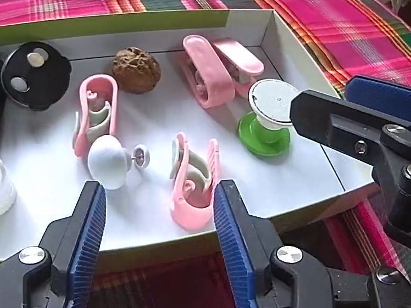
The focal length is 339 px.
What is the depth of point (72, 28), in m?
0.207
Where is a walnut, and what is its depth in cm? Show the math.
Pixel: (136, 70)
Endpoints: (112, 65), (161, 77)
Span in the image = √((161 - 112)² + (77 - 65)²) = 50 px
True span ≈ 3.0 cm
Distance = focal length × true span / span in the image = 339 × 3.0 / 50 = 20.3 cm
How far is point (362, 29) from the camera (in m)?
0.308
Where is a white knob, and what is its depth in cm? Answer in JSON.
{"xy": [110, 162], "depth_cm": 15.4}
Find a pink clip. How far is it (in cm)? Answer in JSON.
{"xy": [192, 182], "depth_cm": 15.7}
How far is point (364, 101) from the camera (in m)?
0.143
